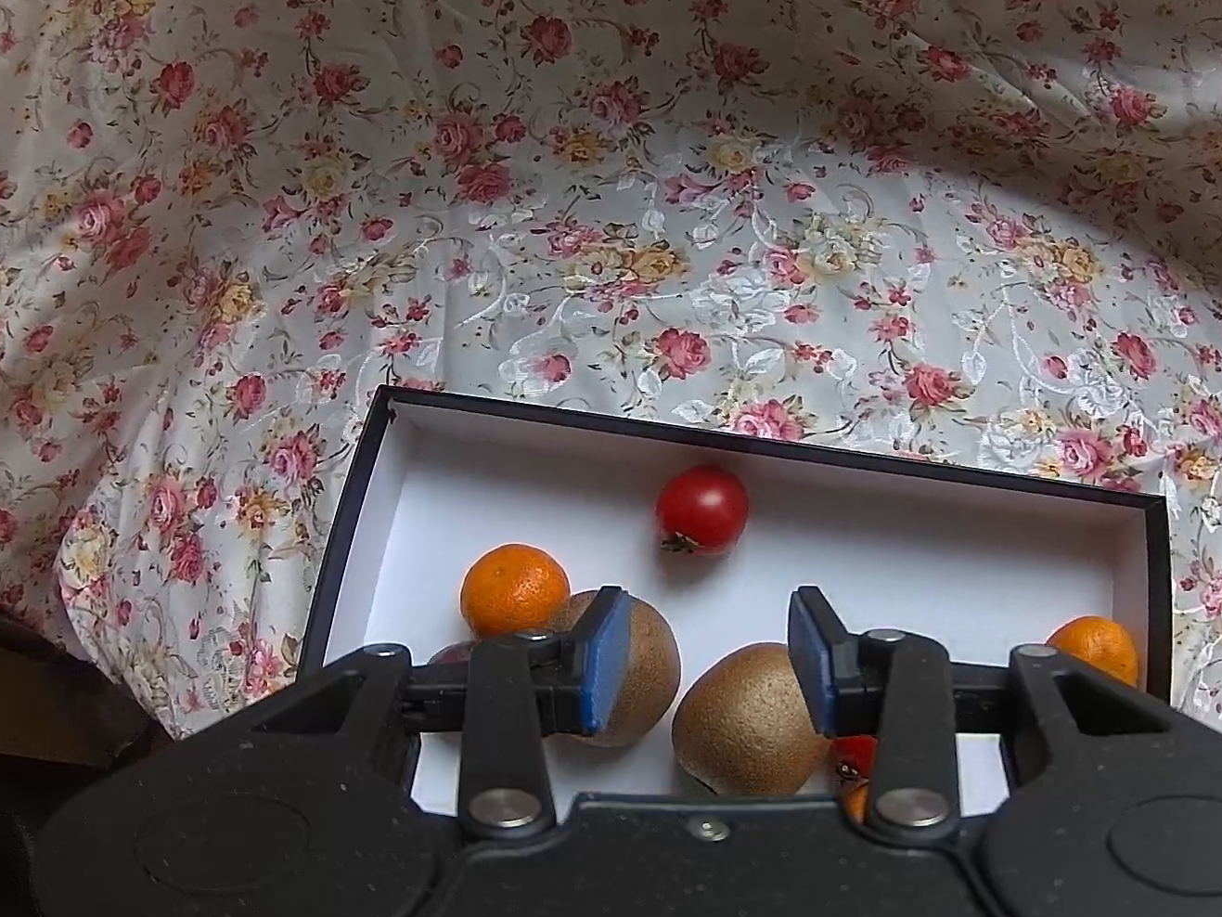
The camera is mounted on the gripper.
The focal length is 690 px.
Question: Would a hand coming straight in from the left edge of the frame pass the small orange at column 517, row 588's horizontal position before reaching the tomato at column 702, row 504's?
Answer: yes

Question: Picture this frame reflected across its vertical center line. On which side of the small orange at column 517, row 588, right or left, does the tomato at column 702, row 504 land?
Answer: left

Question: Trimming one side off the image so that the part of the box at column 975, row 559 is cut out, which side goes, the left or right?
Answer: right

